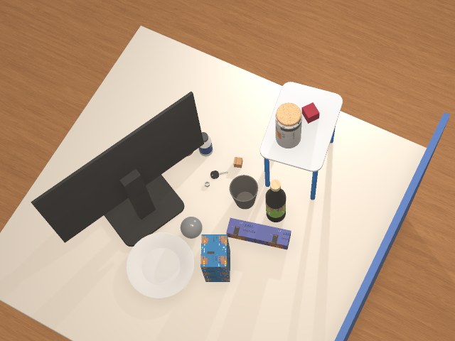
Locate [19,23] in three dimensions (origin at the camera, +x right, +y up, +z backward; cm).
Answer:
(-94.7, 66.8, -341.1)

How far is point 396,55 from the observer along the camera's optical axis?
10.546 feet

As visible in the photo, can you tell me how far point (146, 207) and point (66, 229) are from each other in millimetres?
271

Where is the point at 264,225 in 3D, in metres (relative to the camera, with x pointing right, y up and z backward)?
(0.110, -0.165, -2.249)

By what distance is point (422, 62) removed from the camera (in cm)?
319.3

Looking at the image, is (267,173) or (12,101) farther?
(12,101)

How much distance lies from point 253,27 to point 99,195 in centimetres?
151.1

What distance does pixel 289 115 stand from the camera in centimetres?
197.8

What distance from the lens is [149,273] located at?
2248 millimetres

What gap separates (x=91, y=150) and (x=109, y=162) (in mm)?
486

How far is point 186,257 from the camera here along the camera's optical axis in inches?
88.64

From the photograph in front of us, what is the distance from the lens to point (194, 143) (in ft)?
7.254

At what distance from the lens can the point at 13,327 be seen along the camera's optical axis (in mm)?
2846

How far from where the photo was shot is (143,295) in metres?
2.205

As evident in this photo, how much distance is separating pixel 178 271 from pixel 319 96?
667 mm

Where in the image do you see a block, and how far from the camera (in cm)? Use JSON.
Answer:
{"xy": [310, 112], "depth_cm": 210.5}

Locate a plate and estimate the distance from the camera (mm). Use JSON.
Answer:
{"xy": [160, 265], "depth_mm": 2257}

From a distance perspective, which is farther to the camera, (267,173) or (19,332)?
(19,332)

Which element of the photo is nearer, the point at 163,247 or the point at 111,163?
the point at 111,163
